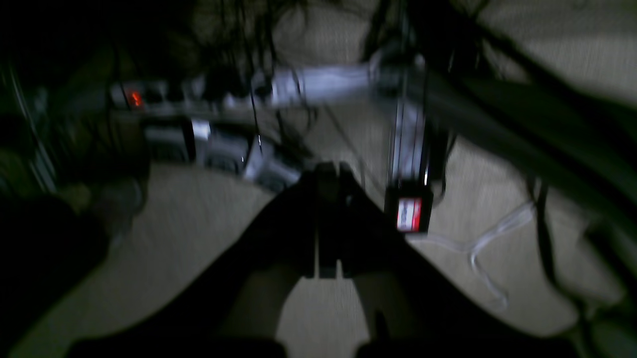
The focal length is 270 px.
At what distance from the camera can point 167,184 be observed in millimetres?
593

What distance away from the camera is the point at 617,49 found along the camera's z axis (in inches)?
17.63

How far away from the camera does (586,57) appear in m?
0.46

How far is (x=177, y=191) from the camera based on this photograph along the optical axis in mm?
599

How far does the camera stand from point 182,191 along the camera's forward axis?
1.963 ft
